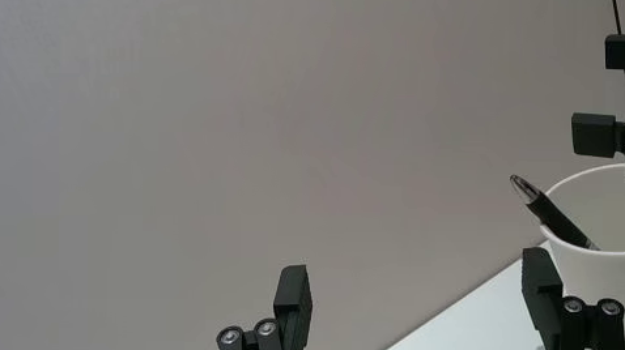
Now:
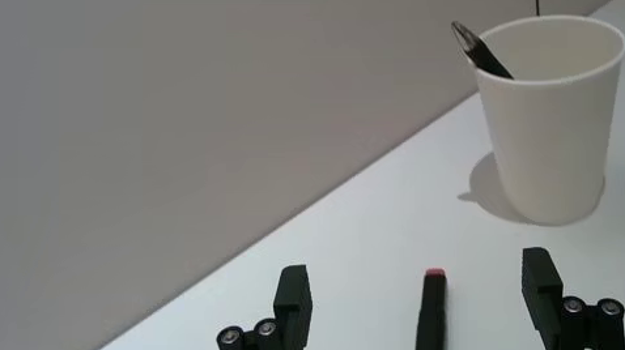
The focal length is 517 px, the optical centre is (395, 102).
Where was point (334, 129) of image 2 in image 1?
[412, 272]
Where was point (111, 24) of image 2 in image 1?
[198, 183]
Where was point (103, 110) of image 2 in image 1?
[188, 262]
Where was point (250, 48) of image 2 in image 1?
[326, 197]
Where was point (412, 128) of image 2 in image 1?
[499, 268]
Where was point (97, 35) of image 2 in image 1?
[185, 195]
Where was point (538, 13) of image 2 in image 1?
out of view
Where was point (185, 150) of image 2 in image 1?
[261, 298]
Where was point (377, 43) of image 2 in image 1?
[456, 183]
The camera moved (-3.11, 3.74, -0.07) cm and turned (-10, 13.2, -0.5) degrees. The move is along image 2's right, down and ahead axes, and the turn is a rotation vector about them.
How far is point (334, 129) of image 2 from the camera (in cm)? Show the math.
Match in image 1: (412, 272)
Lens distortion: small
With the camera's turn undone = (412, 272) rotated by (10, -13.2, 0.5) degrees = (292, 178)
Parallax in y = 178 - 129 = 49 px
Pixels from centre = 178 - 102 = 76 px
Depth = (focal length * move down - pixels from centre * move ahead) / parallax = (517 * 3.74 - 76 * (-0.07)) / 49 = (1933.58 - (-5.32)) / 49 = 1938.9 / 49 = 39.6 cm
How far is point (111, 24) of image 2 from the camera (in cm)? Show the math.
Match in image 1: (198, 183)
Lens distortion: small
With the camera's turn undone = (198, 183) rotated by (10, -13.2, 0.5) degrees = (49, 94)
Parallax in y = 94 - 24 = 70 px
Pixels from centre = 94 - 102 = -8 px
Depth = (focal length * move down - pixels from centre * move ahead) / parallax = (517 * 3.74 - (-8) * (-0.07)) / 70 = (1933.58 - 0.56) / 70 = 1933.02 / 70 = 27.6 cm
